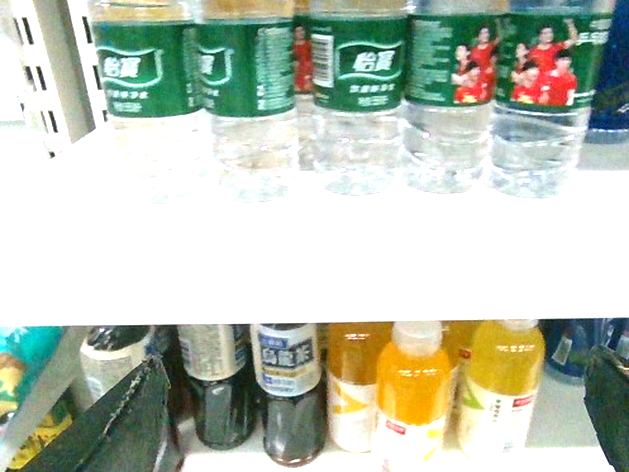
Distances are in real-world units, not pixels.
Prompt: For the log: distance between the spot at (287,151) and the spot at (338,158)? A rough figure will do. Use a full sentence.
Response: The vector from the spot at (287,151) to the spot at (338,158) has a length of 4 cm.

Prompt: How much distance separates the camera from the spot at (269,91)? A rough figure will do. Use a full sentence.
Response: Seen from the camera, the spot at (269,91) lies at a depth of 33 cm.

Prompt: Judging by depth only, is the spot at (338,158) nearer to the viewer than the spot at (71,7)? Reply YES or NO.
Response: YES

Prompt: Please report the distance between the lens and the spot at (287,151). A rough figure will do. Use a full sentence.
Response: From where the picture was taken, the spot at (287,151) is about 35 cm away.

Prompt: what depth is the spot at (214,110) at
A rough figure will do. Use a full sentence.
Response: From the lens, the spot at (214,110) is about 34 cm away.

